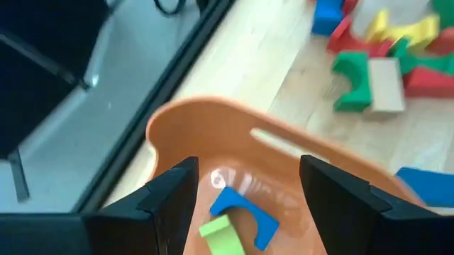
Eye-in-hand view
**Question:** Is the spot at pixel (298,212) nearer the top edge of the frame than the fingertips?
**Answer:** no

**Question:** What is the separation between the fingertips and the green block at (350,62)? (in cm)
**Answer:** 21.1 centimetres

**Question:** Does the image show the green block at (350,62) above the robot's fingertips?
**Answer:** yes

